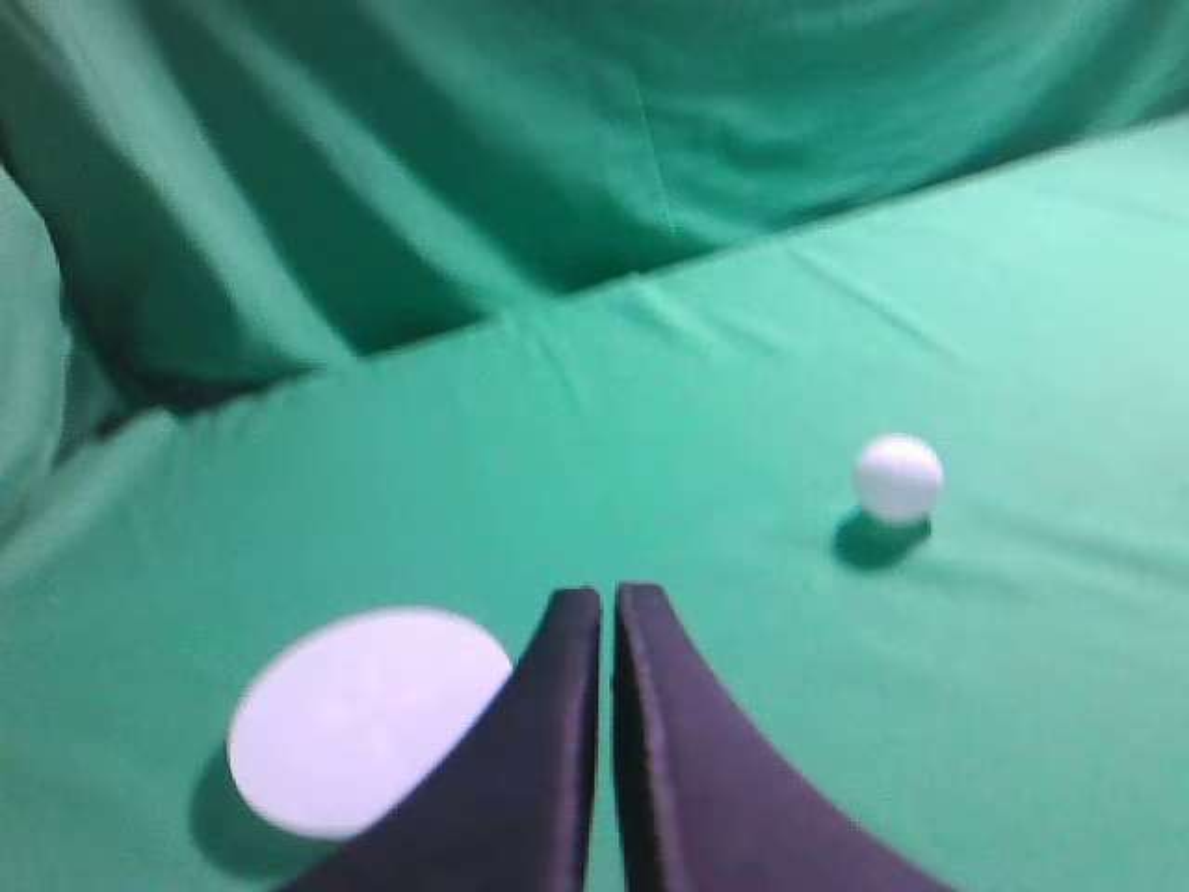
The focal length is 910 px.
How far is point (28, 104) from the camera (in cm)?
50.9
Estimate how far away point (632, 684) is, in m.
0.091
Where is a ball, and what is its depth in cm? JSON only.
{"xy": [898, 469], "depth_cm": 38.6}
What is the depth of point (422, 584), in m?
0.424
